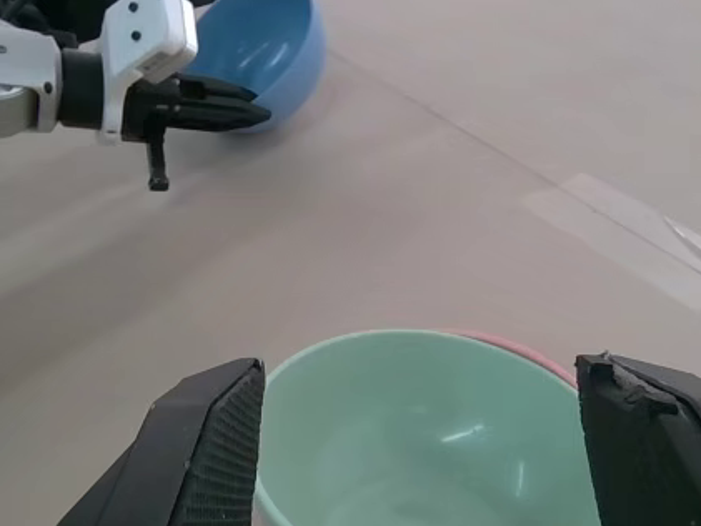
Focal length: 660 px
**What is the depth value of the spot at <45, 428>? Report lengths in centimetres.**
33.3 cm

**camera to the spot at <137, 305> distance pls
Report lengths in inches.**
15.7 in

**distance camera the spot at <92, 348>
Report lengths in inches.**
14.7 in

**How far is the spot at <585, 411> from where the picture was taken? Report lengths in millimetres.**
97 mm

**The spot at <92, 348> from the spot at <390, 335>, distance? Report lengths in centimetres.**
19.9 cm

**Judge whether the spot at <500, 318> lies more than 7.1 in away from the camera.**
yep

